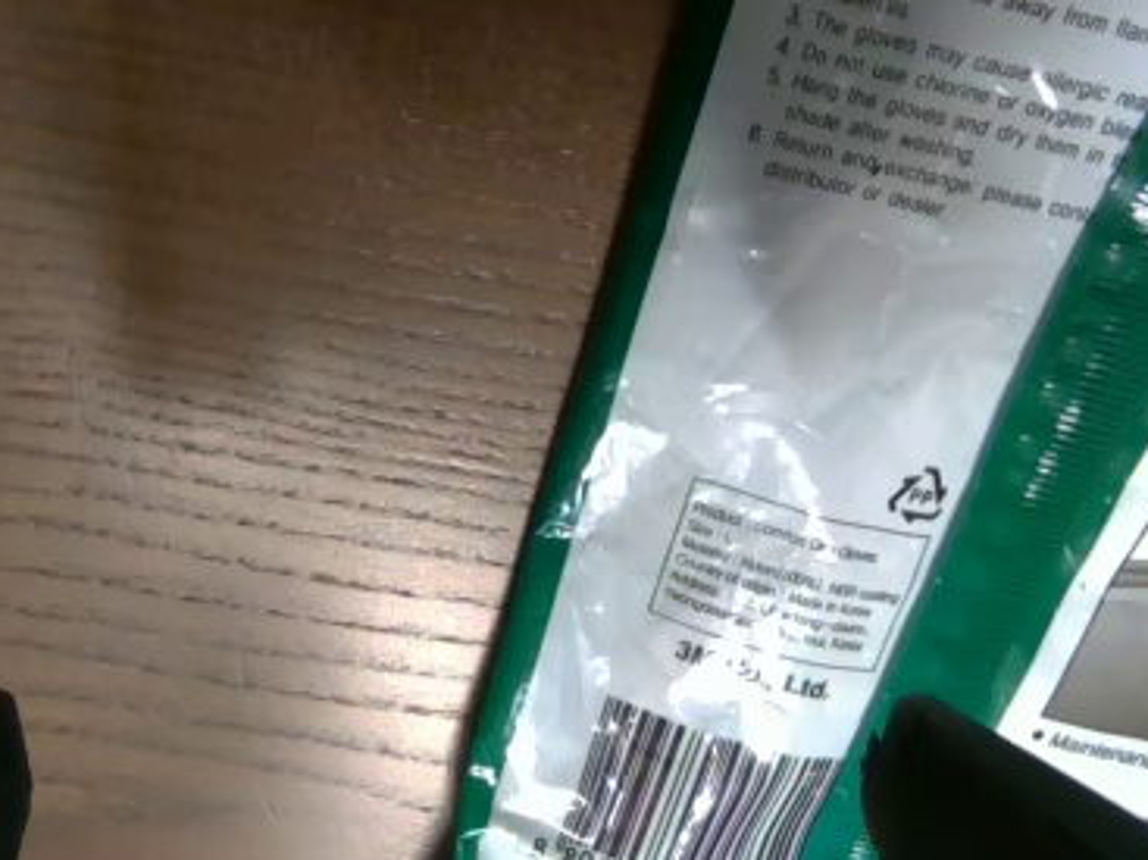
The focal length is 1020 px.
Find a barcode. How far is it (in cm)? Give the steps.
Location: (695, 811)
Endpoints: (583, 775), (806, 836)
Apparent size = sqrt((806 - 583)^2 + (836 - 775)^2) = 231 px
Actual size: about 3.6 cm
Distance = focal length * actual size / apparent size = 1020 * 3.6 / 231 = 15.9 cm
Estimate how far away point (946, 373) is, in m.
0.132
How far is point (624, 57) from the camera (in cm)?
13.0
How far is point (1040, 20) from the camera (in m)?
0.116
